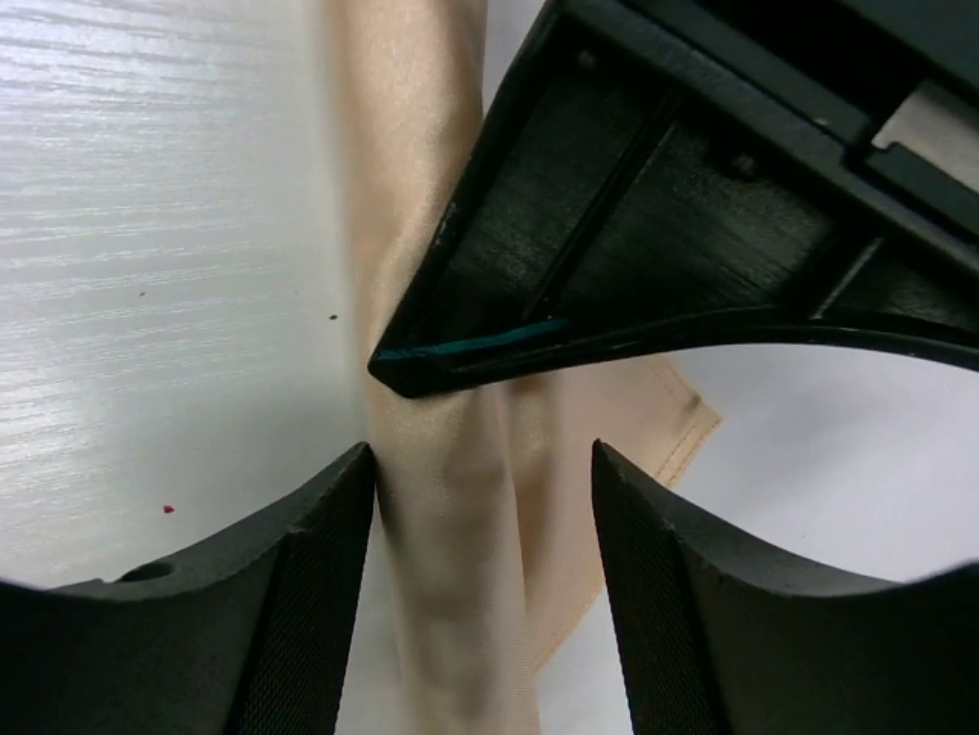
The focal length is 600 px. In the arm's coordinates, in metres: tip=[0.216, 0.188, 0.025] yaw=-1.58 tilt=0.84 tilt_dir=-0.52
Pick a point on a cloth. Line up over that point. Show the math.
Cloth: at (484, 489)
Spot straight below the gripper: (478, 452)
Error right in the image ≈ -0.001 m
Error up in the image ≈ -0.009 m
Image right, in the arm's axes = (cos(yaw), sin(yaw)) = (cos(-1.58), sin(-1.58)) = (-0.009, -1.000)
Image up, in the arm's axes = (-sin(yaw), cos(yaw)) = (1.000, -0.009)
Move = error right × image right + error up × image up = -0.001 × (-0.009, -1.000) + (-0.009) × (1.000, -0.009) = (-0.009, 0.001) m
Goal = tip + move = (0.216, 0.188) + (-0.009, 0.001) = (0.207, 0.189) m
Distance to move = √((-0.009)² + 0.001²) = 0.009 m
Lined up already (within 0.02 m)? 0.009 < 0.02, so yes
